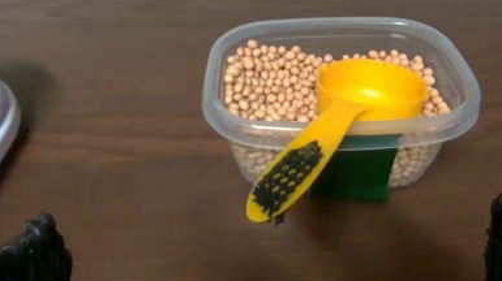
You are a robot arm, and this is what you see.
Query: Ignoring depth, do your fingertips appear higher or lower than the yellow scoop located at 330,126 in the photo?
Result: lower
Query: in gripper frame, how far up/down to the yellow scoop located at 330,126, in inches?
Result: 1.0 in down
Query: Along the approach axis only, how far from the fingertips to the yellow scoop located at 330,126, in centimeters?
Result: around 11.3 cm
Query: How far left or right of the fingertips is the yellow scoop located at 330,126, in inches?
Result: 1.2 in right
